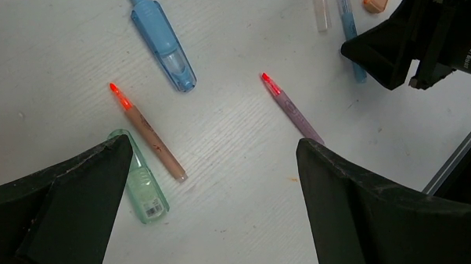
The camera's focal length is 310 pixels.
Figure out whether the pale blue pen seen at <149, 19> lies left or right of the hand. left
The gripper needs to line up with the thin purple pen seen at <278, 94>; what side-to-side move does that take in millimeters? right by 61 millimetres
In the direction the gripper is pointing, how far off is the thin purple pen seen at <278, 94> in millimeters? about 129 millimetres
What's the approach-axis offset to the pale blue pen seen at <149, 19> from the fingertips in millimeters? about 145 millimetres
